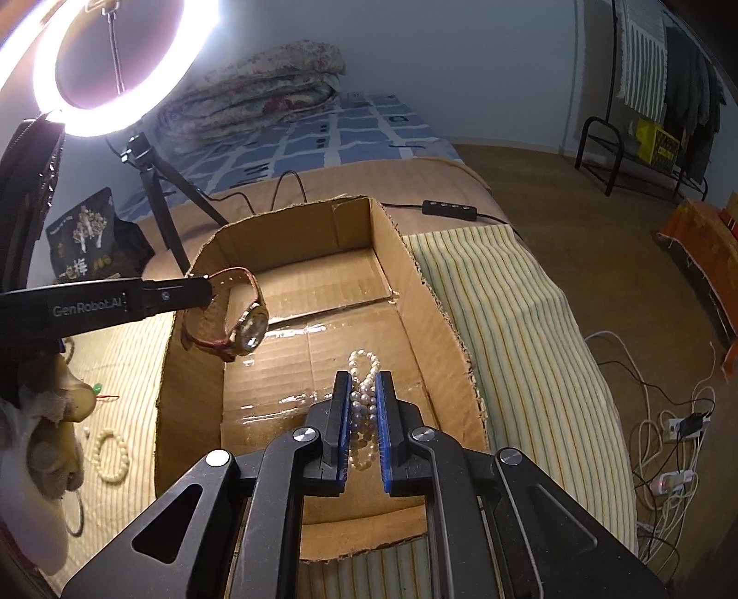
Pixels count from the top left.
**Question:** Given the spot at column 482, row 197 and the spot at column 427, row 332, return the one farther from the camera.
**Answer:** The spot at column 482, row 197.

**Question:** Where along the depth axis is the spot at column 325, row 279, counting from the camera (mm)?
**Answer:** 268 mm.

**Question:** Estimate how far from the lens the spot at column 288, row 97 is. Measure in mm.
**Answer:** 799 mm.

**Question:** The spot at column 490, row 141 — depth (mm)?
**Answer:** 1370 mm.

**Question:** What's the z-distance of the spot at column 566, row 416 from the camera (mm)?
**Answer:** 164 mm.

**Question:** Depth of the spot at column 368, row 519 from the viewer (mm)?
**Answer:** 131 mm.

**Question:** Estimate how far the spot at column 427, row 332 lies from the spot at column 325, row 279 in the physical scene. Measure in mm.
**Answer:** 124 mm.

